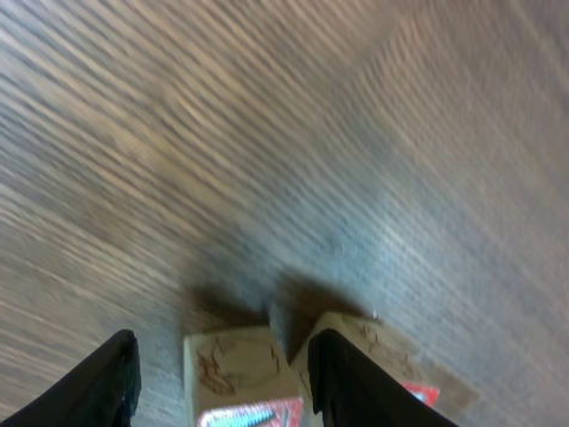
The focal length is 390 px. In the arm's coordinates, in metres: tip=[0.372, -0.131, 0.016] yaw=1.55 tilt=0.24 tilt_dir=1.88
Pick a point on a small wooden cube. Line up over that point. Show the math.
Small wooden cube: pixel (242, 384)
Going straight down, the gripper lands at: (207, 288)
Gap right in the image ≈ 0.005 m
Gap up in the image ≈ -0.018 m
Image right, in the arm's axes = (cos(yaw), sin(yaw)) = (cos(1.55), sin(1.55)) = (0.021, 1.000)
Image up, in the arm's axes = (-sin(yaw), cos(yaw)) = (-1.000, 0.021)
Move = gap right × image right + gap up × image up = 0.005 × (0.021, 1.000) + (-0.018) × (-1.000, 0.021) = (0.018, 0.005) m
New position = tip + move = (0.372, -0.131) + (0.018, 0.005) = (0.390, -0.126) m
Distance to move = √(0.018² + 0.005²) = 0.019 m
Lined up before moving (within 0.02 m)? 0.019 < 0.02, so yes
